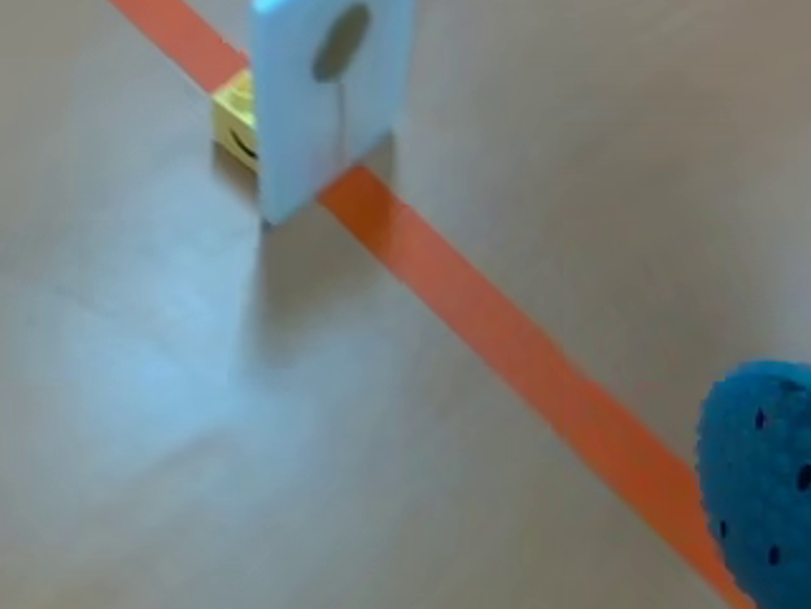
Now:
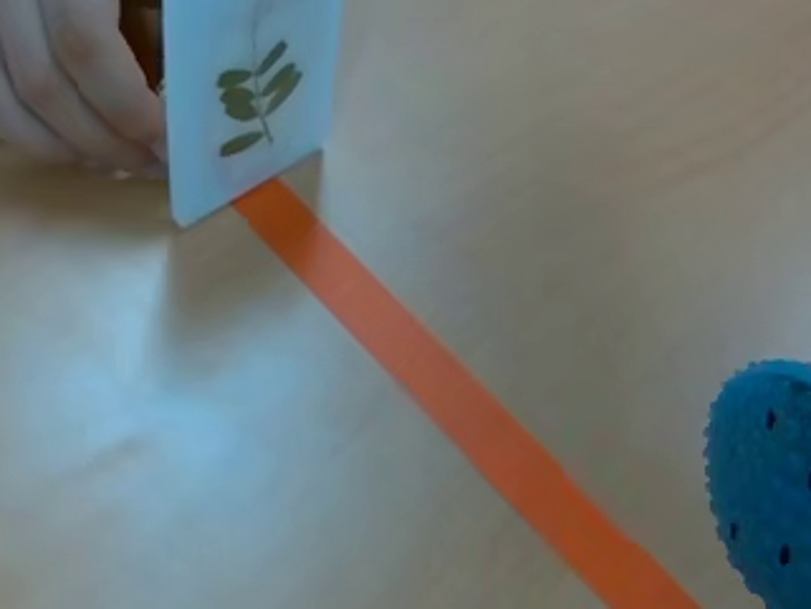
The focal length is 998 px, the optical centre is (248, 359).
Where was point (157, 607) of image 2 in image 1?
out of view
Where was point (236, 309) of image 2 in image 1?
[312, 293]
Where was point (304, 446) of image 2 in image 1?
[394, 437]
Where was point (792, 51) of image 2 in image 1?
out of view
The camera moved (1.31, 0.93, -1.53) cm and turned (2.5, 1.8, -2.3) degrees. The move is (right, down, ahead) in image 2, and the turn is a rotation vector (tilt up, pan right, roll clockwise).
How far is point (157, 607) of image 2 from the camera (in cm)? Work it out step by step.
In image 1: out of view, so can't triangulate
Depth ≈ 25.1 cm
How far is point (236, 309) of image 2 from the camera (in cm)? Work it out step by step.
In image 1: (312, 293)
Lens distortion: small
Corrected for the turn = (312, 293) rotated by (-2.5, -1.8, 2.3) degrees = (282, 339)
Disparity in x = 282 − 236 = 46 px
Pixels from centre = 282 − 248 = 34 px
Depth = (focal length × move right − pixels from centre × move ahead) / disparity = (998 × 1.31 − 34 × (-1.53)) / 46 = (1307.38 − (-52.02)) / 46 = 1359.4 / 46 = 29.6 cm
